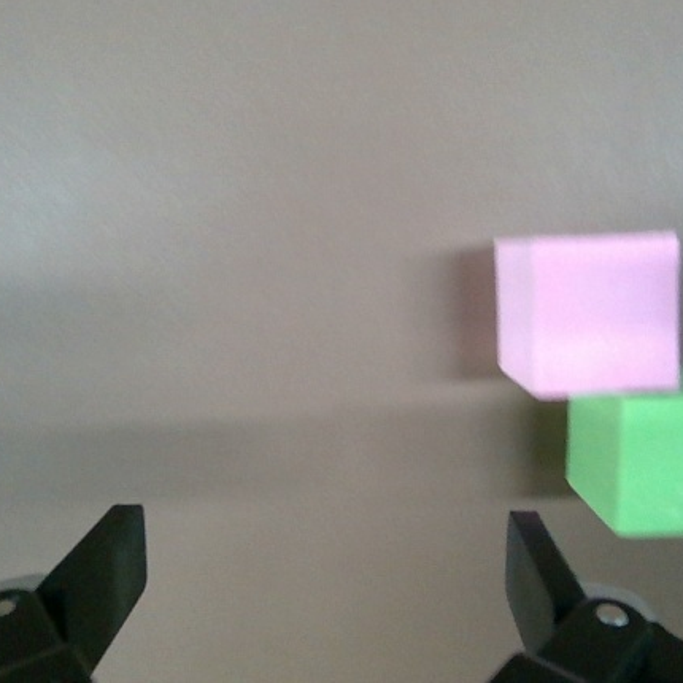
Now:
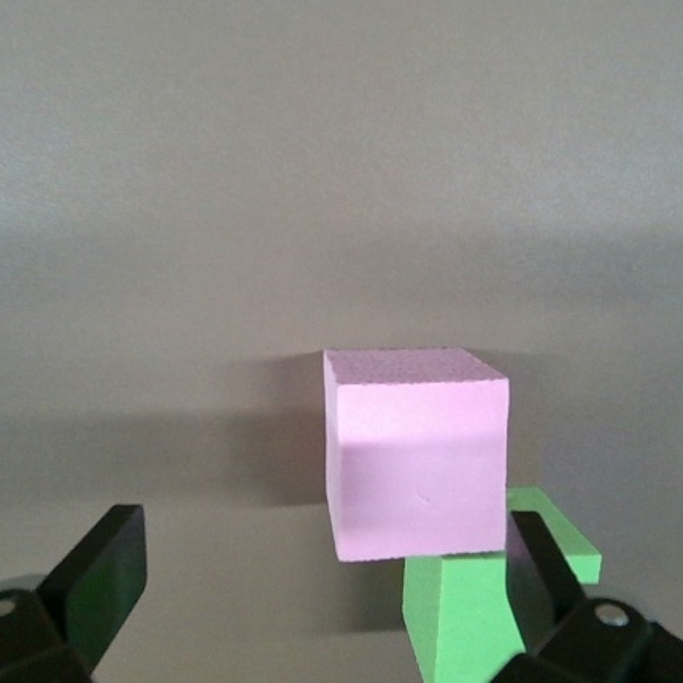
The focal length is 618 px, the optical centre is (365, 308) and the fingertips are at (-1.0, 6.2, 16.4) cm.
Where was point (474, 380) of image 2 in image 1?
[647, 238]
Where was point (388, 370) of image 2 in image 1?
[564, 240]
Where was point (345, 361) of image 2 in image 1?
[518, 240]
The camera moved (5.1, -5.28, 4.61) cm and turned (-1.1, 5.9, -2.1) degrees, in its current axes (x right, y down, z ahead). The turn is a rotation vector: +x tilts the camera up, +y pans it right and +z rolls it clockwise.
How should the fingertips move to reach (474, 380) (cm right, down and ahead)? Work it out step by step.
Same point in image 1: (647, 238)
Lens distortion: small
Without the rotation = (647, 238) rotated by (1.1, -5.9, 2.1) degrees = (576, 238)
Disparity in y = 238 - 380 = -142 px
Pixels from centre = 238 - 308 = -70 px
Depth = (focal length · move down - pixels from centre · move ahead) / disparity = (618 · (-5.28) - (-70) · 4.61) / (-142) = (-3263.04 - (-322.7)) / (-142) = -2940.34 / (-142) = 20.7 cm
Right of the camera = (x - centre x) · depth / focal length = (474 - 365) · 20.7 / 618 = 3.7 cm
Down from the camera = (y - centre y) · depth / focal length = (380 - 308) · 20.7 / 618 = 2.4 cm
Offset = (right, down, depth) - fingertips = (3.7, 2.4, 20.7) - (-1.0, 6.2, 16.4) = (4.7, -3.8, 4.3) cm
Is that point where the fingertips would close? no
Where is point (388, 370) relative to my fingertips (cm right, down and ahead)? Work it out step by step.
Same point in image 1: (564, 240)
Lens distortion: small
Without the rotation = (564, 240) rotated by (1.1, -5.9, 2.1) degrees = (499, 236)
Disparity in y = 236 - 370 = -134 px
Pixels from centre = 236 - 308 = -72 px
Depth = (focal length · move down - pixels from centre · move ahead) / disparity = (618 · (-5.28) - (-72) · 4.61) / (-134) = (-3263.04 - (-331.92)) / (-134) = -2931.12 / (-134) = 21.9 cm
Right of the camera = (x - centre x) · depth / focal length = (388 - 365) · 21.9 / 618 = 0.8 cm
Down from the camera = (y - centre y) · depth / focal length = (370 - 308) · 21.9 / 618 = 2.2 cm
Offset = (right, down, depth) - fingertips = (0.8, 2.2, 21.9) - (-1.0, 6.2, 16.4) = (1.8, -4.0, 5.5) cm
Is that point where the fingertips would close? no
